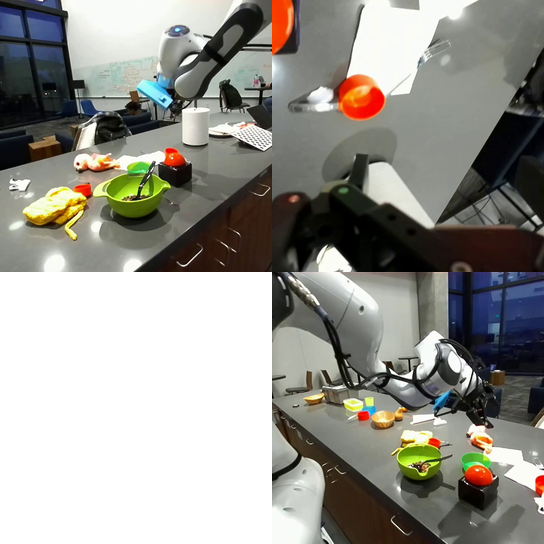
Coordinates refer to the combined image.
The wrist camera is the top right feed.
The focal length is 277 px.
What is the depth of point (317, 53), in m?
0.389
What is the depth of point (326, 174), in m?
0.592
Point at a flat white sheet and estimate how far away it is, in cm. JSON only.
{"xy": [388, 41], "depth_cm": 43.9}
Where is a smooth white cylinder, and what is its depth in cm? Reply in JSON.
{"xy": [393, 192], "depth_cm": 60.8}
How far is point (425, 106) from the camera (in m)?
0.624
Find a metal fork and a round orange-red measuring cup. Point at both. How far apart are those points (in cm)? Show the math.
Metal fork: at (435, 50), depth ~ 51.8 cm
Round orange-red measuring cup: at (363, 99), depth ~ 46.6 cm
Difference in the image plane ~ 16.2 cm
Depth difference = 51.8 - 46.6 = 5.2 cm
Straight-line distance = sqrt(difference in the image plane**2 + depth difference**2) = sqrt(16.2**2 + 5.2**2) = 17.0 cm
